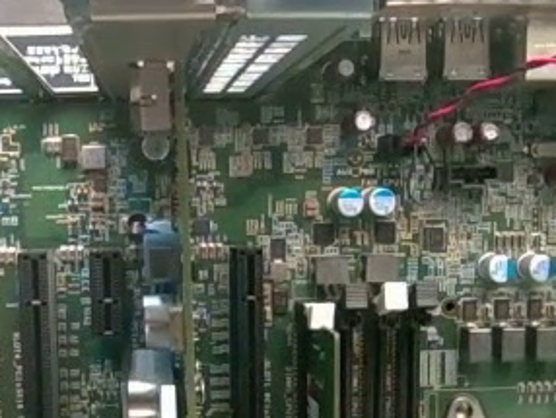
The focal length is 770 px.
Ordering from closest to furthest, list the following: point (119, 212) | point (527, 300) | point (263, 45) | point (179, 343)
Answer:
point (263, 45) < point (179, 343) < point (119, 212) < point (527, 300)

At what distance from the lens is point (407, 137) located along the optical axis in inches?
8.74

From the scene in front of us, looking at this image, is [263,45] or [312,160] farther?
[312,160]

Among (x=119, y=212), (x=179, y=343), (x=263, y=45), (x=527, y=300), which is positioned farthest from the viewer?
(x=527, y=300)

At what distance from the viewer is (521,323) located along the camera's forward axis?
0.798ft

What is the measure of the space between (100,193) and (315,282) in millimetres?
69

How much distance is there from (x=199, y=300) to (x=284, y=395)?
3.9 cm

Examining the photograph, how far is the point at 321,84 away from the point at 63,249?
0.296ft

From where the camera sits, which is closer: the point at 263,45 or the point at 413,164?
the point at 263,45

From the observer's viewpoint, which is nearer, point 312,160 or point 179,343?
point 179,343

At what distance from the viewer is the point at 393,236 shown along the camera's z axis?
0.24 meters

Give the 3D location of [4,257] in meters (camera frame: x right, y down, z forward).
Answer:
(-0.080, 0.014, 0.217)

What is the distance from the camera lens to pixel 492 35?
225mm

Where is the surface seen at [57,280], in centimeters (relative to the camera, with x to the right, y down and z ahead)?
(-6.5, 2.1, 22.0)

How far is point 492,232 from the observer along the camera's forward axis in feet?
0.79

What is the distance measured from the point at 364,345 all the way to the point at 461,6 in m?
0.10

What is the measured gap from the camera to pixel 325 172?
23.2cm

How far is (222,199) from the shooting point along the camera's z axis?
227 millimetres

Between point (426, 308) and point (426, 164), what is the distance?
0.04 meters

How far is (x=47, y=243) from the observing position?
219mm

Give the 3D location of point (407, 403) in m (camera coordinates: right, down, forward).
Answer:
(0.039, 0.059, 0.236)

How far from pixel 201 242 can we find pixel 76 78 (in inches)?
2.32

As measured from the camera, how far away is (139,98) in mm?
157
